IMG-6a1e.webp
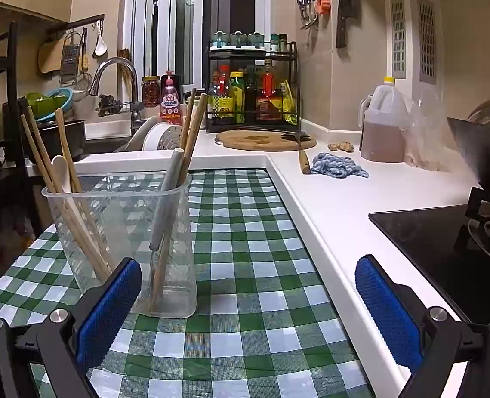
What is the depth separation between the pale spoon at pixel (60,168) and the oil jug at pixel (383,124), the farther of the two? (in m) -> Approx. 0.414 m.
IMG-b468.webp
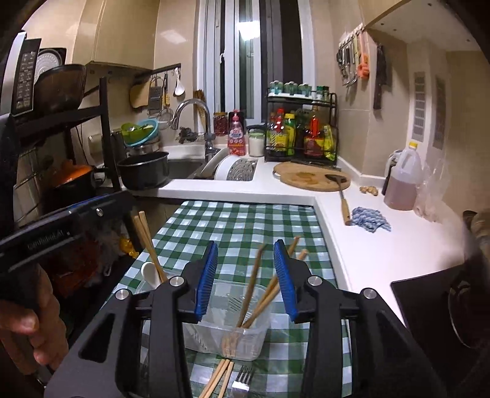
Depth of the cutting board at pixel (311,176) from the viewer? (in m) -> Approx. 0.742 m.
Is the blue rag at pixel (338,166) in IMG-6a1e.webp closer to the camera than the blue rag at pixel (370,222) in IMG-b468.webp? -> Nope.
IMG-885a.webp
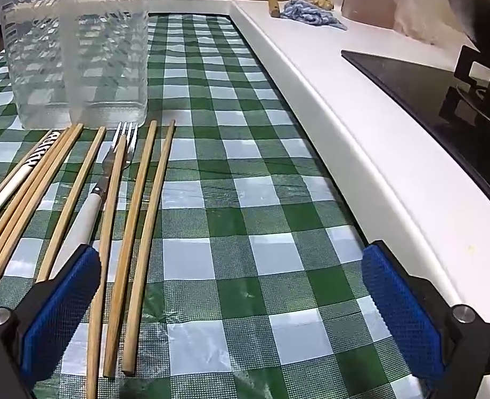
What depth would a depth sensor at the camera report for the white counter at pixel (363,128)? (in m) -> Approx. 0.245 m.
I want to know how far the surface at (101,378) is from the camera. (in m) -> Approx. 0.136 m.
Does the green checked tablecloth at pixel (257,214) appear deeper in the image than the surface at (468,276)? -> Yep.
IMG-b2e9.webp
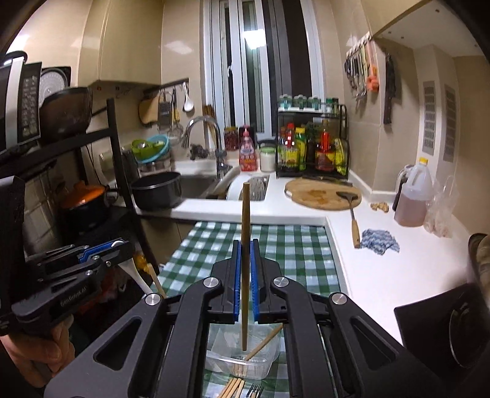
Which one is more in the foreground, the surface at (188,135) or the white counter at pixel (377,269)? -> The white counter at pixel (377,269).
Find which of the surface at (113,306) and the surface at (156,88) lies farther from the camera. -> The surface at (156,88).
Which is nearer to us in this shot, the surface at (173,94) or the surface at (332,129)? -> The surface at (332,129).
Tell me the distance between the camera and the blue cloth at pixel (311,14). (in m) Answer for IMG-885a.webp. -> Approx. 0.543 m.
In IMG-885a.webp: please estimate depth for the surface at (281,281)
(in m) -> Approx. 0.199 m.
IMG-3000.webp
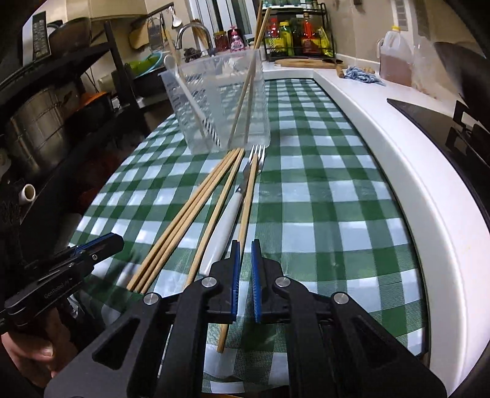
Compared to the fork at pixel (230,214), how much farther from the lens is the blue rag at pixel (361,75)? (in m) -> Approx. 0.190 m.
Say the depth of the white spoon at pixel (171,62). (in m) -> Approx. 0.220 m.
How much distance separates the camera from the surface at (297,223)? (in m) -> Approx. 0.180 m.
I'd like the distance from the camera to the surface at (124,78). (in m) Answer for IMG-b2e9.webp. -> Approx. 0.718 m.
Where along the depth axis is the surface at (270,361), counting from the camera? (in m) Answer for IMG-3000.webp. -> Approx. 0.099 m.
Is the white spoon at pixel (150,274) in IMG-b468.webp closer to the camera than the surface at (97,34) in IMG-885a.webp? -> Yep.
